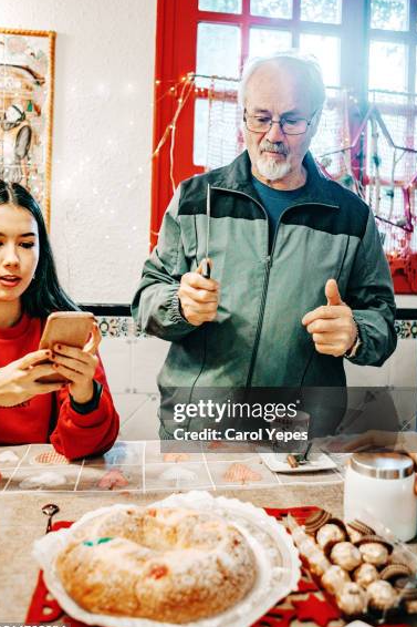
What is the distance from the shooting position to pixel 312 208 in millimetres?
1374

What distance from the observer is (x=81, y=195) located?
5.91ft

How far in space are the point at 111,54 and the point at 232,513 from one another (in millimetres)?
1586

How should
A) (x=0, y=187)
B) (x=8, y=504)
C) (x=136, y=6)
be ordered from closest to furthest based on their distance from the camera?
1. (x=8, y=504)
2. (x=0, y=187)
3. (x=136, y=6)

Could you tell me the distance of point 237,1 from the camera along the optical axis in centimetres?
192

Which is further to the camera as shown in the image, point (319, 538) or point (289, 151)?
point (289, 151)

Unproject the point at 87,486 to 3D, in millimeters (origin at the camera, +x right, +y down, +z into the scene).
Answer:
(-184, 264, 837)

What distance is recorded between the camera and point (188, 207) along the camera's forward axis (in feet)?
4.55

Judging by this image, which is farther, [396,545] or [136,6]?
[136,6]

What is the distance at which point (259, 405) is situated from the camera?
1338 mm

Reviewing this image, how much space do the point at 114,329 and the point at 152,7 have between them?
1.08 meters

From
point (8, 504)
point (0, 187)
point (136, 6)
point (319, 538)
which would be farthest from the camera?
point (136, 6)

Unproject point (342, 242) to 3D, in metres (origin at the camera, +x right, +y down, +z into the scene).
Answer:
(0.34, -0.18, 1.37)

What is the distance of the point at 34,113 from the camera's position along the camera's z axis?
1.76 m

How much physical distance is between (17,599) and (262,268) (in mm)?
949

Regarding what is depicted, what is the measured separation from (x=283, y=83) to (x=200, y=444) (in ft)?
2.92

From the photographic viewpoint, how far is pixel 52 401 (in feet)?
3.91

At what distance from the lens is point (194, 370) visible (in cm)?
136

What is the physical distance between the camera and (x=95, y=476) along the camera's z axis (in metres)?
0.88

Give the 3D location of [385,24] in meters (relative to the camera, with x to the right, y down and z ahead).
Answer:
(0.66, -1.08, 2.02)

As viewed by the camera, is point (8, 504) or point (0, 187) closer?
point (8, 504)

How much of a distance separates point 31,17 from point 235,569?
182cm

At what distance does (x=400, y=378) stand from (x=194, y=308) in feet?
3.90
